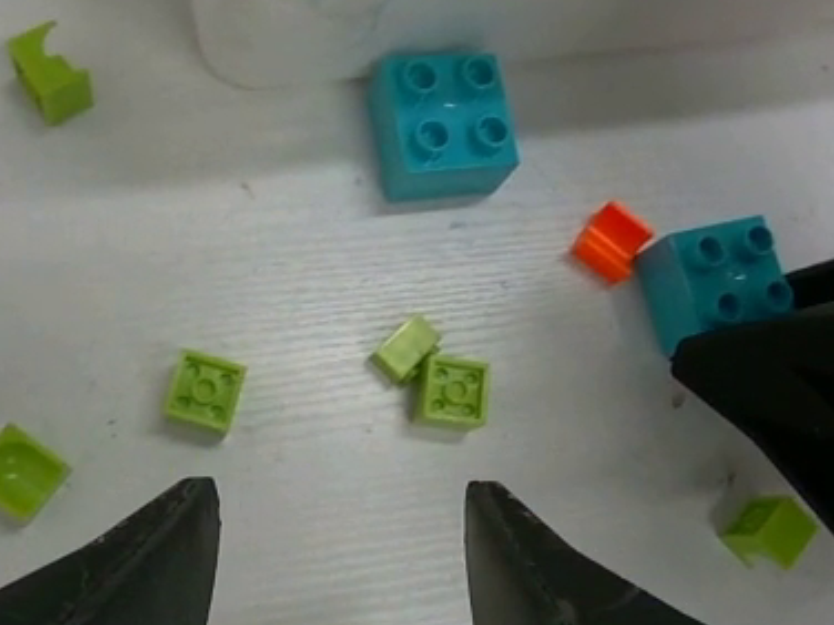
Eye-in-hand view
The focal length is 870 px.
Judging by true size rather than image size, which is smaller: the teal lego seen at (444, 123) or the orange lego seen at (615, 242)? the orange lego
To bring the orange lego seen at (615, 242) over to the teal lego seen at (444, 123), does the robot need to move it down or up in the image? up
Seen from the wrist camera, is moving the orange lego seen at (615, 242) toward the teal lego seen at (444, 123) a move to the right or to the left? left
